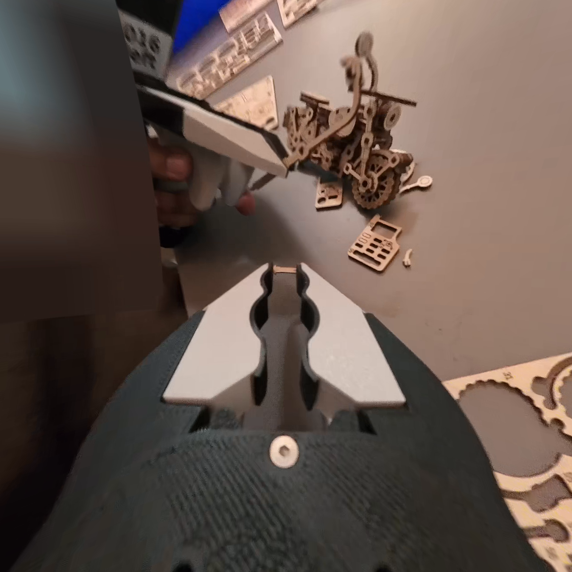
Q: The small wooden pin @ column 284, row 270 — depth?
1. 6.1 inches 2. 10.2 inches 3. 17.1 inches
A: 1
Q: distance from camera to pixel column 174, row 164?
1. 10.9 inches 2. 6.2 inches 3. 3.5 inches
A: 2
Q: Pixel column 499, row 179 is how far from the camera?
1. 3.7 inches 2. 6.0 inches 3. 1.4 inches 4. 2.2 inches
A: 2
Q: Compute the depth of pixel column 380, row 327 in camera coordinates.
1. 1.5 inches 2. 2.3 inches 3. 3.4 inches
A: 3
Q: depth check: pixel column 158, row 319 vs pixel column 225, row 80, which is farther
1. pixel column 225, row 80 2. pixel column 158, row 319
A: 1
